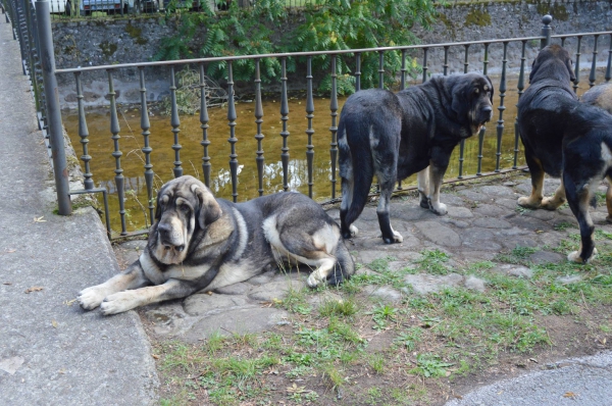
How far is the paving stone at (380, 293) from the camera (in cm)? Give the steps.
Endpoints: (365, 286), (401, 298)
Physical size ≈ 27.8 cm
Size in pixels = √((401 - 365)² + (298 - 286)²) = 38 px
Focal length ≈ 650 px
Distance = focal length · physical size / size in pixels = 650 · 27.8 / 38 = 475.5 cm
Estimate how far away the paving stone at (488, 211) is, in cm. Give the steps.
Endpoints: (474, 208), (507, 212)
Physical size ≈ 33.7 cm
Size in pixels = √((507 - 474)² + (212 - 208)²) = 33 px
Distance = focal length · physical size / size in pixels = 650 · 33.7 / 33 = 663.8 cm
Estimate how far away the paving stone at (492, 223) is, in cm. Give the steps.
Endpoints: (472, 223), (510, 224)
Physical size ≈ 36.7 cm
Size in pixels = √((510 - 472)² + (224 - 223)²) = 38 px
Distance = focal length · physical size / size in pixels = 650 · 36.7 / 38 = 627.8 cm
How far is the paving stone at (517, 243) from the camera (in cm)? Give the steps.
Endpoints: (502, 243), (536, 240)
Physical size ≈ 31.2 cm
Size in pixels = √((536 - 502)² + (243 - 240)²) = 34 px
Distance = focal length · physical size / size in pixels = 650 · 31.2 / 34 = 596.5 cm
